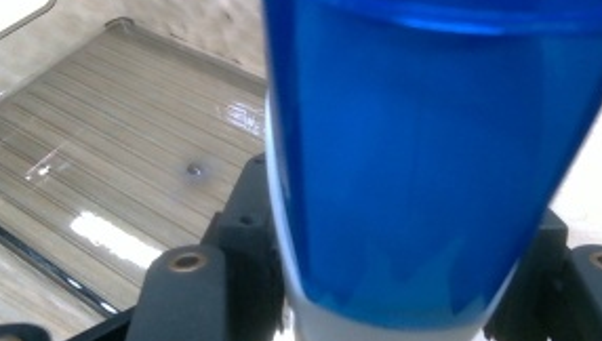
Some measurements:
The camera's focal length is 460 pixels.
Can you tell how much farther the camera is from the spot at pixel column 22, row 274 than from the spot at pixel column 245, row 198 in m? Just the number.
0.118
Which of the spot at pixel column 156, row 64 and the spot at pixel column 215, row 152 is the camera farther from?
spot at pixel column 156, row 64
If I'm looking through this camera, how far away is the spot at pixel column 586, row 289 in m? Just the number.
0.062
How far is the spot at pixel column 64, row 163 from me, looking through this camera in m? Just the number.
0.238
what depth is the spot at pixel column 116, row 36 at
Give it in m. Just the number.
0.298
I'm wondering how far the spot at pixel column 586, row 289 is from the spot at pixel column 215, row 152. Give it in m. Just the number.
0.198
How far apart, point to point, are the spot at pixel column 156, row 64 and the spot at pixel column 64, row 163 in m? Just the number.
0.081
